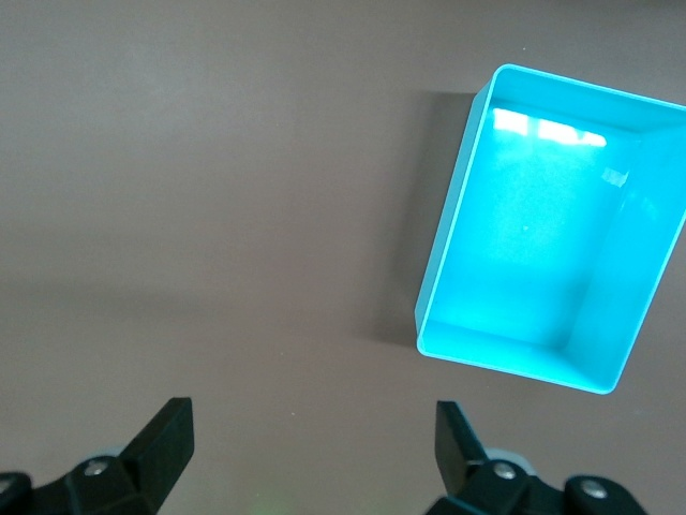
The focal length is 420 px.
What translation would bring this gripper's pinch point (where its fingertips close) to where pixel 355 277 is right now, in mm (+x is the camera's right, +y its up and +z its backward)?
(24, 35, -399)

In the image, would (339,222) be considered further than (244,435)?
No

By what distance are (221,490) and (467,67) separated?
70.2 cm

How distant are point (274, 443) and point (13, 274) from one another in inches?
17.44

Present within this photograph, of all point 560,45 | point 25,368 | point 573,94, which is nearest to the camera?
point 573,94

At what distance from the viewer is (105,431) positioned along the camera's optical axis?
625 mm

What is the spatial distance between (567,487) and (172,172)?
1.797ft

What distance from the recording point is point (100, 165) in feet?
1.768

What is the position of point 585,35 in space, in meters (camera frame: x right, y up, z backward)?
(0.287, 0.267, -0.491)

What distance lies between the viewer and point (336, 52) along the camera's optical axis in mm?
502

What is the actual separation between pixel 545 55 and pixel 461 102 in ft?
0.368

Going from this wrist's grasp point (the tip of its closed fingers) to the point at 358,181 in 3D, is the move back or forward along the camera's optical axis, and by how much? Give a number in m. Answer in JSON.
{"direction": "forward", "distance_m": 0.371}

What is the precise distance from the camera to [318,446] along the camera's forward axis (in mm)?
622

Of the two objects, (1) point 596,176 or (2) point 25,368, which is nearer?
(1) point 596,176

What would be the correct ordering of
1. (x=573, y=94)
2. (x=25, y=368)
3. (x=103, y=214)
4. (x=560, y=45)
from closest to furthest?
(x=573, y=94) < (x=560, y=45) < (x=103, y=214) < (x=25, y=368)

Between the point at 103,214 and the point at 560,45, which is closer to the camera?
the point at 560,45

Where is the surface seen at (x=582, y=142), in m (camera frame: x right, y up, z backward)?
(0.297, 0.147, -0.516)

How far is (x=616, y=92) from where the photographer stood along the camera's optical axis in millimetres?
404

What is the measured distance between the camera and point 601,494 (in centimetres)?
9.3

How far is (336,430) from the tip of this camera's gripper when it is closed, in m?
0.491

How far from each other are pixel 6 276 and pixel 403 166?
567mm

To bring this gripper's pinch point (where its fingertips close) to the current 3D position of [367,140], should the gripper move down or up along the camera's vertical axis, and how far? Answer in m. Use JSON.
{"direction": "up", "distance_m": 0.210}

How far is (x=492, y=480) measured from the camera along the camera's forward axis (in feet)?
0.330

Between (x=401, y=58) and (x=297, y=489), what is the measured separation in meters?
0.633

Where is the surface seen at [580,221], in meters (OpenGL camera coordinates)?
(0.306, 0.049, -0.536)

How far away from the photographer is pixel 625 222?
50.9cm

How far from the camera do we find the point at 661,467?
614mm
